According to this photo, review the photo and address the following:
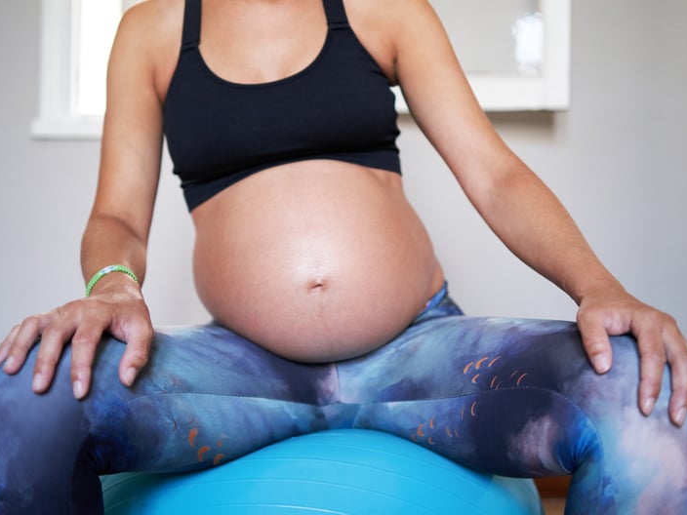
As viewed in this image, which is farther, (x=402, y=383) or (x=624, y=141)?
(x=624, y=141)

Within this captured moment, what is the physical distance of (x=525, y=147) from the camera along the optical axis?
211cm

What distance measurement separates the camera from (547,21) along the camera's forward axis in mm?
1937

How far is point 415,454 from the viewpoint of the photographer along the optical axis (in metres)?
0.98

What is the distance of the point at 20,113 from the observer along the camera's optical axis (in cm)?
217

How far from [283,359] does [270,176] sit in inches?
11.6

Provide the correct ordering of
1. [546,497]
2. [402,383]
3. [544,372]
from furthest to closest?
[546,497], [402,383], [544,372]

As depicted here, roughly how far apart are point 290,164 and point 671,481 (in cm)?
73

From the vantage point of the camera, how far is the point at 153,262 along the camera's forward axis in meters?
2.15

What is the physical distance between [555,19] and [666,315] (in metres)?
1.37

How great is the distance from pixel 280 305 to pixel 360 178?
0.25 meters

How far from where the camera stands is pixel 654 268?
2132 mm

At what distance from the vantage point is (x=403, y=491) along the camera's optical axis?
897 mm

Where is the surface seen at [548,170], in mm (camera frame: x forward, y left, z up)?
(2121, -601, 256)

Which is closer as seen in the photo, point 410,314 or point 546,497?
point 410,314

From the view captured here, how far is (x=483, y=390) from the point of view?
2.94 ft

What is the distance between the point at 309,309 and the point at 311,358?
8 cm

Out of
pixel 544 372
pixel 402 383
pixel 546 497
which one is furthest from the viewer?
pixel 546 497

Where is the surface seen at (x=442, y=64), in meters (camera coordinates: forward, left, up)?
(1.21, -0.17, 0.32)

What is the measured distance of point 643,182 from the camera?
2.13 m

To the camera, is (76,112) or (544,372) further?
(76,112)

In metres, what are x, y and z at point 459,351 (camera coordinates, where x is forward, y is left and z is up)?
(1.00, -0.16, -0.13)

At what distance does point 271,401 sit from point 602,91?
5.18 ft
